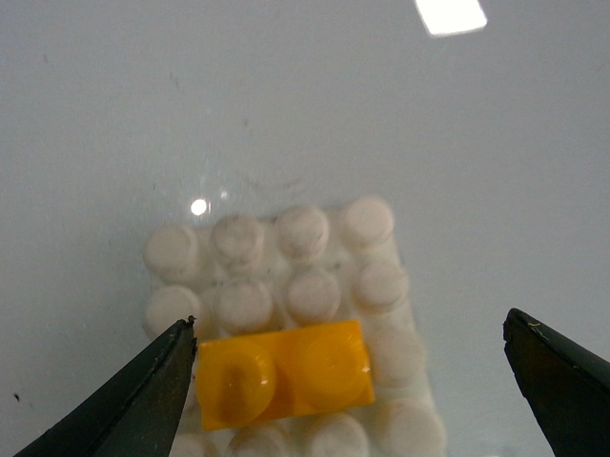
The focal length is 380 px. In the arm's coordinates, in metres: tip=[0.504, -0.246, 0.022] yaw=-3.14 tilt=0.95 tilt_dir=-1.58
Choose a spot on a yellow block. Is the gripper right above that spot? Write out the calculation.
Yellow block: pixel (310, 370)
Spot straight below the gripper: (326, 336)
Offset right in the picture ≈ -0.006 m
Offset up in the picture ≈ -0.012 m
Picture right, in the arm's axes = (cos(yaw), sin(yaw)) = (cos(-3.14), sin(-3.14)) = (-1.000, -0.002)
Picture up, in the arm's axes = (-sin(yaw), cos(yaw)) = (0.002, -1.000)
Move = offset right · picture right + offset up · picture up = -0.006 · (-1.000, -0.002) + (-0.012) · (0.002, -1.000) = (0.006, 0.012) m
Target = tip + move = (0.504, -0.246) + (0.006, 0.012) = (0.510, -0.234) m
Length of the move = √(0.006² + 0.012²) = 0.013 m
Lined up (within 0.02 m)? 0.013 < 0.02, so yes
